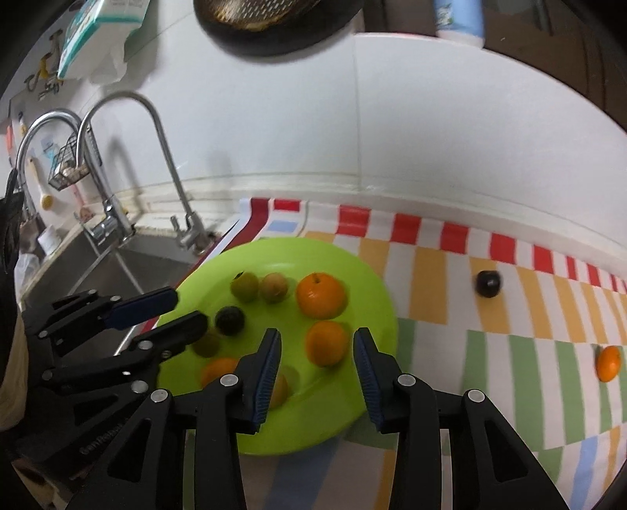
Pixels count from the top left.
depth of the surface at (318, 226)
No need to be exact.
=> The distance between the lens and the surface at (318, 226) is 32 centimetres.
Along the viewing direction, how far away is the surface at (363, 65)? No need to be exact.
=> The range from the camera to the surface at (363, 65) is 19 centimetres.
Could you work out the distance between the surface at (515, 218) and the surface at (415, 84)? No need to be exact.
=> The estimated distance from the surface at (415, 84) to the surface at (515, 218) is 21 centimetres.
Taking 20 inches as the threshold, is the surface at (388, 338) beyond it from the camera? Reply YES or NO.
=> NO
